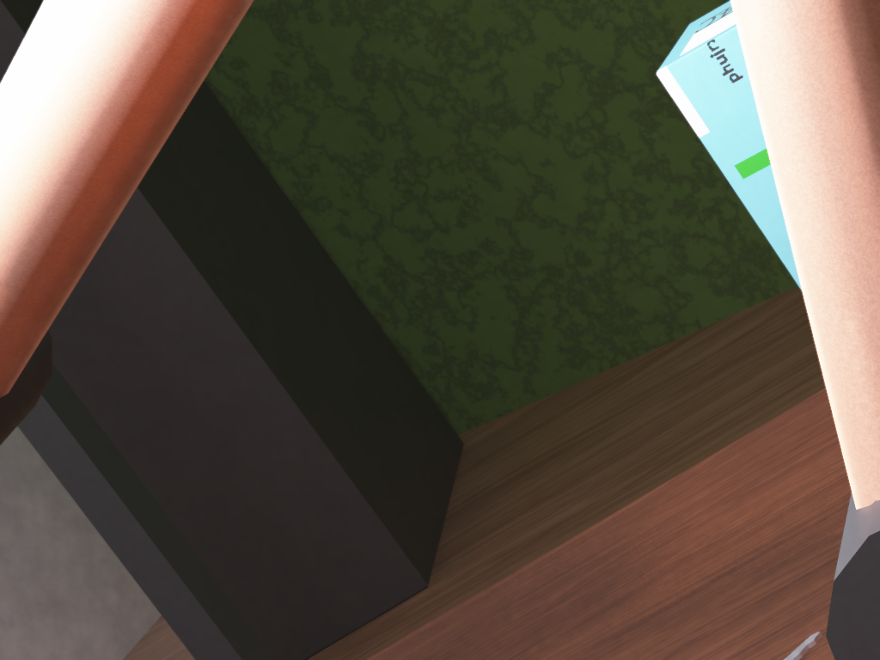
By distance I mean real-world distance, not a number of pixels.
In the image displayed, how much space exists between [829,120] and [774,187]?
0.519 m

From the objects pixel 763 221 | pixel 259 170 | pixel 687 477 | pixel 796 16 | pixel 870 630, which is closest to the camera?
pixel 796 16

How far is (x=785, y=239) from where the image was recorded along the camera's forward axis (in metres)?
1.108

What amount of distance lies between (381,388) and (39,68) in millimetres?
3392

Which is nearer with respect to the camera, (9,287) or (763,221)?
(9,287)

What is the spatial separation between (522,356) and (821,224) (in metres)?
3.716

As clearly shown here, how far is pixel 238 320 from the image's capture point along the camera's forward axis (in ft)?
12.269

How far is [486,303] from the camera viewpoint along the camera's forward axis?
4289 millimetres

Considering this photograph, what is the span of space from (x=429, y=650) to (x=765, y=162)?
37.7 cm

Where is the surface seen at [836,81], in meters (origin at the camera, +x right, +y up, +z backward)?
(0.090, 0.056, -0.578)

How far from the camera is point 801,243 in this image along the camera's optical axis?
608 mm

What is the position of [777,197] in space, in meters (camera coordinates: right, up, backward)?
(0.145, 0.057, -1.101)

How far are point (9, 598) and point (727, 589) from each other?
3378 millimetres

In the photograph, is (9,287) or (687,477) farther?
(687,477)

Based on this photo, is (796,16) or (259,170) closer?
(796,16)

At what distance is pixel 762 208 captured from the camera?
110.5 cm

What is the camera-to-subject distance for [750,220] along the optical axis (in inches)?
156.55

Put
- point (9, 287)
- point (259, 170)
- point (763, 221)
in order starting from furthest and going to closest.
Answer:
1. point (259, 170)
2. point (763, 221)
3. point (9, 287)

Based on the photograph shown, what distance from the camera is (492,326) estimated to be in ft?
14.135

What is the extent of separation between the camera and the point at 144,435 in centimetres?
379.6

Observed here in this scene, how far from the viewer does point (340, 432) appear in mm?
3861

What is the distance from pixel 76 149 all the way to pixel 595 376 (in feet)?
11.495

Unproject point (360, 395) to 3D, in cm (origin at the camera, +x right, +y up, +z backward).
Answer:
(-12.5, -10.4, -403.9)
